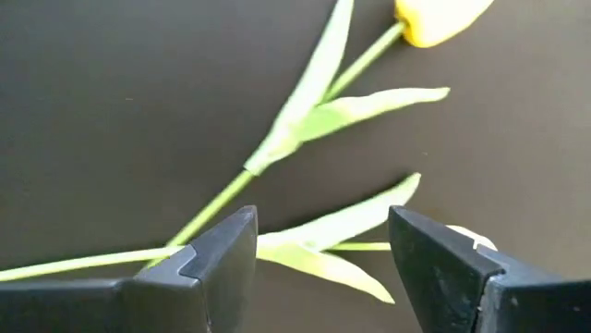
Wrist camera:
### To list the yellow tulip at 436,18 after the green stem at 144,254 when naming things across the image from one edge to the other, which edge, left or right, do you begin at?
left

### Which direction, right or left, must x grow across the image so that the green stem at 144,254 gets a larger x than the yellow tulip at 436,18?
left

